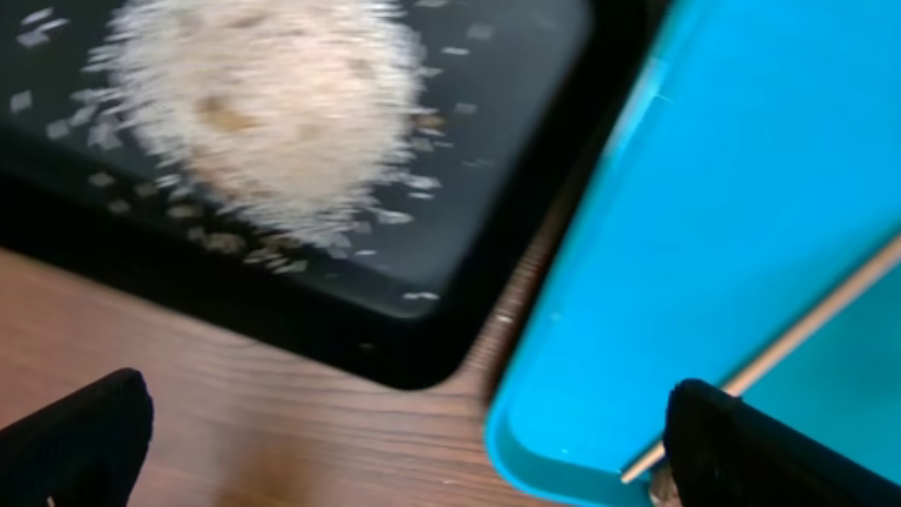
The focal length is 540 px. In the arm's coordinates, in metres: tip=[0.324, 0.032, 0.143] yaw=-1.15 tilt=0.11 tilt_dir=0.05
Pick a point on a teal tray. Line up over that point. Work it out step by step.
Teal tray: pixel (768, 172)
Going straight down, the gripper lands at: (395, 170)
Gap right in the picture ≈ 0.167 m
Gap up in the picture ≈ 0.000 m
Picture right, in the arm's axes = (cos(yaw), sin(yaw)) = (cos(-1.15), sin(-1.15)) = (0.408, -0.913)
Picture up, in the arm's axes = (-sin(yaw), cos(yaw)) = (0.913, 0.408)
Move = gap right · picture right + gap up · picture up = 0.167 · (0.408, -0.913) + 0.000 · (0.913, 0.408) = (0.068, -0.152) m
Target = tip + move = (0.324, 0.032) + (0.068, -0.152) = (0.392, -0.120) m
Length of the move = √(0.068² + (-0.152)²) = 0.167 m
Lined up already (within 0.02 m)? 0.167 ≥ 0.02, so no
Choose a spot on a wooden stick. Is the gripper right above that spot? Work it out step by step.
Wooden stick: pixel (843, 293)
Going straight down, the gripper lands at: (395, 170)
Gap right in the picture ≈ 0.217 m
Gap up in the picture ≈ -0.061 m
Picture right, in the arm's axes = (cos(yaw), sin(yaw)) = (cos(-1.15), sin(-1.15)) = (0.408, -0.913)
Picture up, in the arm's axes = (-sin(yaw), cos(yaw)) = (0.913, 0.408)
Move = gap right · picture right + gap up · picture up = 0.217 · (0.408, -0.913) + (-0.061) · (0.913, 0.408) = (0.033, -0.223) m
Target = tip + move = (0.324, 0.032) + (0.033, -0.223) = (0.357, -0.191) m
Length of the move = √(0.033² + (-0.223)²) = 0.225 m
Lined up (within 0.02 m)? 0.225 ≥ 0.02, so no
